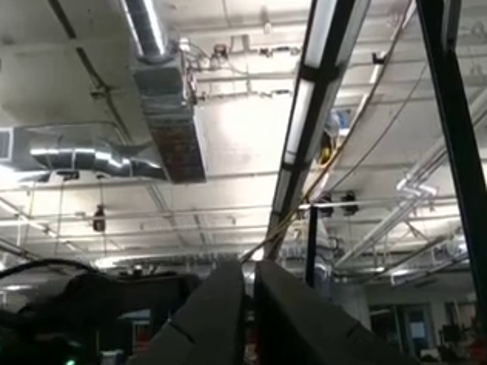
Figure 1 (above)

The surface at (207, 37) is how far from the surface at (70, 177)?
Approximately 1.11 metres.

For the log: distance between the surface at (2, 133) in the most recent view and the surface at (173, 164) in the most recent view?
Approximately 0.98 metres.

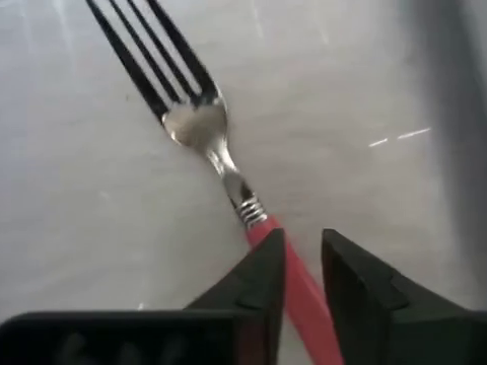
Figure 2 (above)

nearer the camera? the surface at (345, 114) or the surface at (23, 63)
The surface at (345, 114).

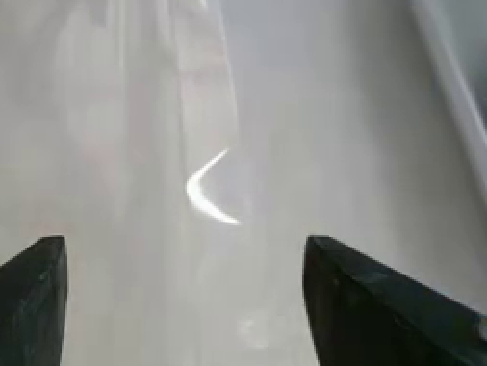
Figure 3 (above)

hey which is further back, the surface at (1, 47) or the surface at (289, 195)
The surface at (1, 47).

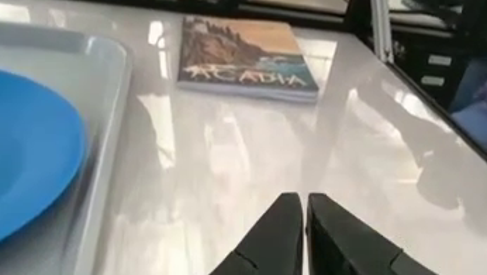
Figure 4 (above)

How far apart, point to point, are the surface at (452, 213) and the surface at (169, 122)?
Approximately 0.27 metres.

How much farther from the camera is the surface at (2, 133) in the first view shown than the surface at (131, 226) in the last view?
2.22 metres.

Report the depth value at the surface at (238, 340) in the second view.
Approximately 0.04 metres.

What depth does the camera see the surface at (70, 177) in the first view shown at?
Approximately 2.73 metres.

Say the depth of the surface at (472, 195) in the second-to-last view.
Approximately 0.29 metres.

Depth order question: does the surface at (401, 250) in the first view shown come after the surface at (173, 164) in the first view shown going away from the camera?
Yes.

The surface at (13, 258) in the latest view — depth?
Approximately 0.28 metres.

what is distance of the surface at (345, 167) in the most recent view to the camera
Approximately 0.43 metres.

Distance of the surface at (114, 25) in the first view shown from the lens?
Approximately 2.21 metres.

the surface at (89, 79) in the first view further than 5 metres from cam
No.

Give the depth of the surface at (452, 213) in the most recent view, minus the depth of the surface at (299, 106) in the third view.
0.06 metres.

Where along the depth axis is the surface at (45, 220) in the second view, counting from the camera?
Approximately 0.18 metres.

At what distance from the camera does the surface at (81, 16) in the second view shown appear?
Approximately 0.20 metres.

